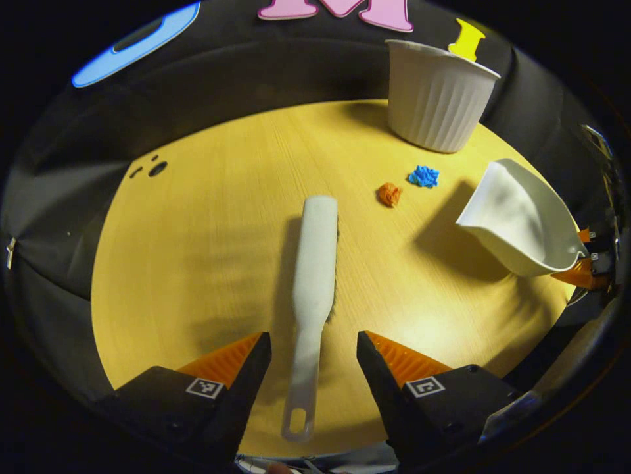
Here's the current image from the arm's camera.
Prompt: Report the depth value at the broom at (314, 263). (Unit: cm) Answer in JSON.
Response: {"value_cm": 16.3}

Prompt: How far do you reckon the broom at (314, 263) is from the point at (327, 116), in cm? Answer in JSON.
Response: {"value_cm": 38.3}

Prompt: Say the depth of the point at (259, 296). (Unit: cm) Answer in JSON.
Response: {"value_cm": 21.2}

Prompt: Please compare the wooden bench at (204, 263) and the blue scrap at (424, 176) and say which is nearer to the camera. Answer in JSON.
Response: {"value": "wooden bench"}

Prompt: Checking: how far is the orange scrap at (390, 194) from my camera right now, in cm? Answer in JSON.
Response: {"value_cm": 25.8}

